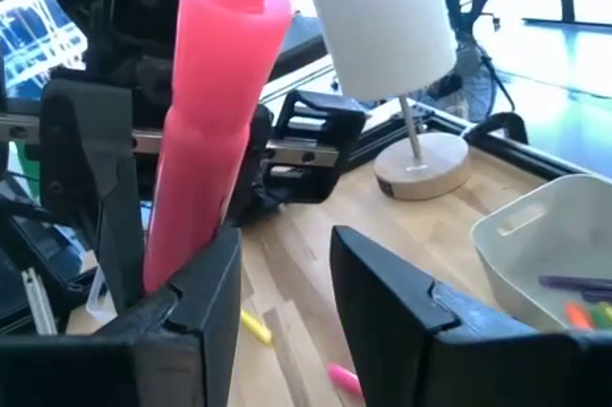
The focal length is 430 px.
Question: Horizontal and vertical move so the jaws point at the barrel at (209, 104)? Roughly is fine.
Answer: Roughly 17 millimetres to the left and 40 millimetres up.

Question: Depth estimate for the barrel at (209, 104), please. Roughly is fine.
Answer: I'd estimate 73 millimetres.

